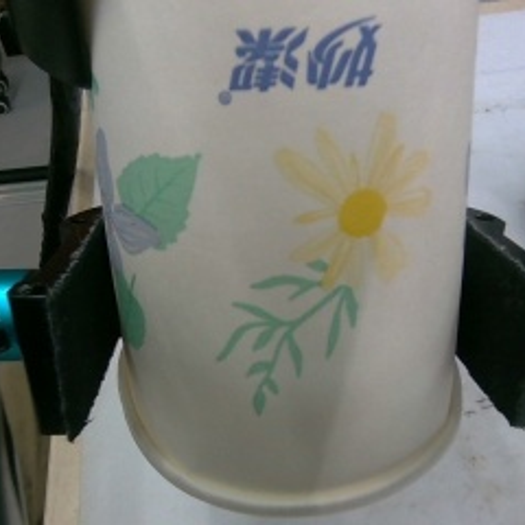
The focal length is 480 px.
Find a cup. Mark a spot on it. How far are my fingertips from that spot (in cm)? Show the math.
Where the fingertips would meet: pixel (275, 289), depth ≈ 11.2 cm
Cup: pixel (289, 219), depth ≈ 6.8 cm
Ahead = object depth - fingertip depth = 6.8 - 11.2 = -4.4 cm
Right of the fingertips ≈ -0.1 cm
Down from the fingertips ≈ -1.3 cm
Straight-line distance = √(ahead² + right² + down²) = √((-4.4)² + (-0.1)² + (-1.3)²) = 4.6 cm
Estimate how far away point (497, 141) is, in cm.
32.8
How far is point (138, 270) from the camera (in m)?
0.08
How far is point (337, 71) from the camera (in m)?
0.06
